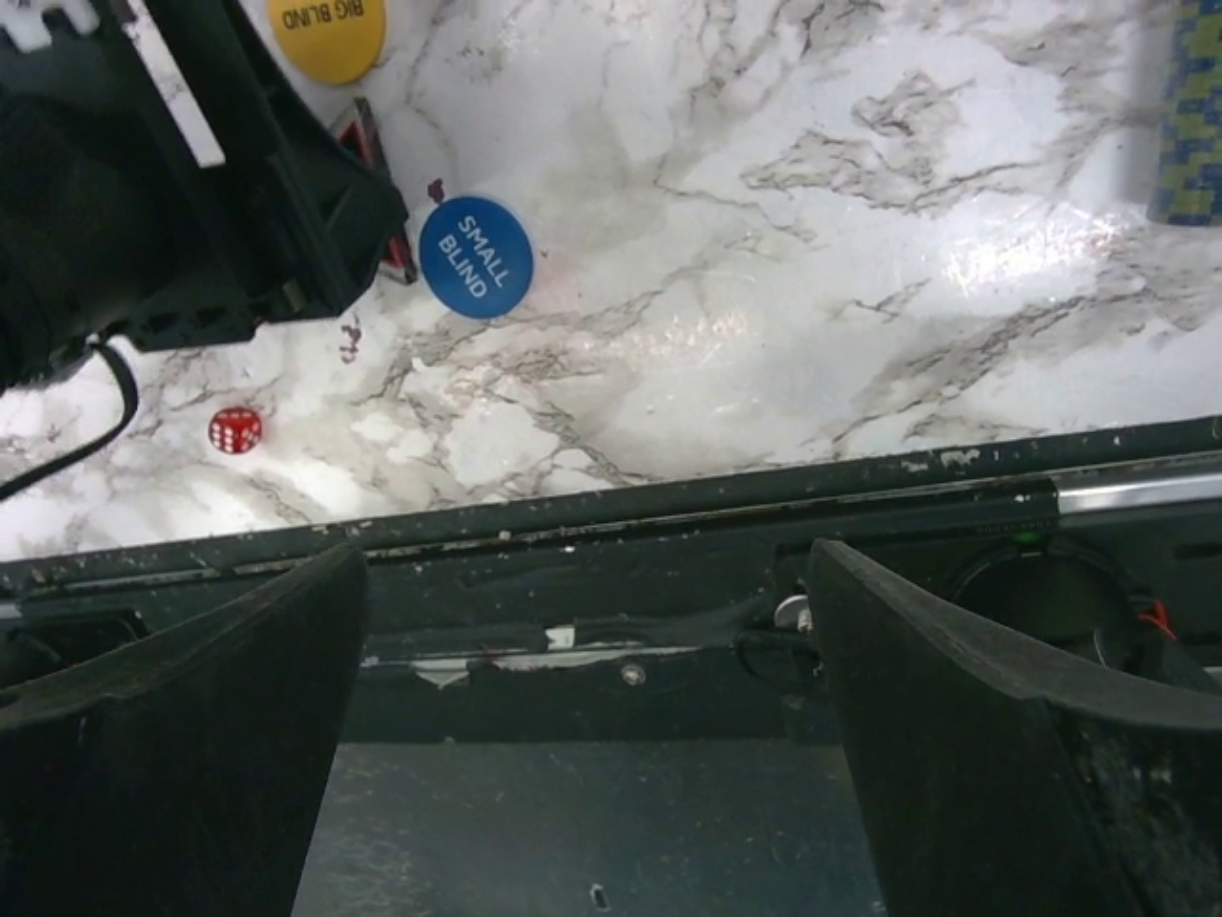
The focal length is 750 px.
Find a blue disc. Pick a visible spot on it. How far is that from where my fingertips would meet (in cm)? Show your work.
Where the fingertips would meet: at (587, 562), depth ≈ 14.9 cm
Blue disc: at (478, 258), depth ≈ 30.1 cm
Forward = object depth − fingertip depth = 30.1 − 14.9 = 15.2 cm
Right of the fingertips ≈ -5.0 cm
Down from the fingertips ≈ -10.2 cm
Straight-line distance = √(forward² + right² + down²) = √(15.2² + (-5.0)² + (-10.2)²) = 19.0 cm
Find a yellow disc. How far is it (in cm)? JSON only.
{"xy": [329, 39], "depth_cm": 27.8}
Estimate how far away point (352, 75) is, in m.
0.282
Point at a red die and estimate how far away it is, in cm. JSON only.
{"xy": [235, 430], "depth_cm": 36.1}
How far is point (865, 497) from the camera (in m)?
0.313
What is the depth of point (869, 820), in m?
0.115
